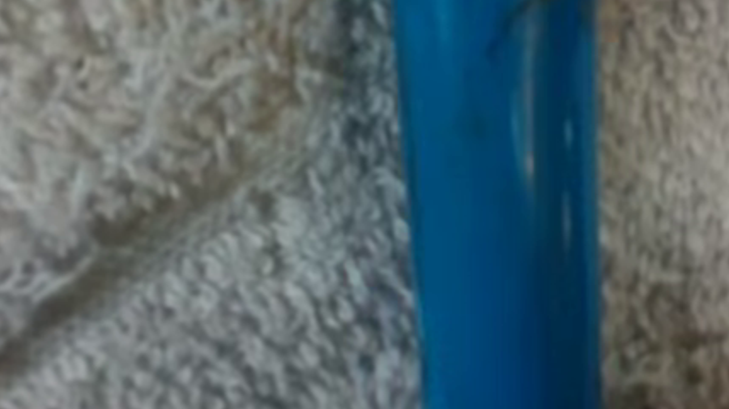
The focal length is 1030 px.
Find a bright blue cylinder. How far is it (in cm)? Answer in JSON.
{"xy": [503, 248], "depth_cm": 7.9}
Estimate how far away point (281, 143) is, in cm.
10.4
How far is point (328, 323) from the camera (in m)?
0.111
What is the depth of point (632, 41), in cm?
10.2
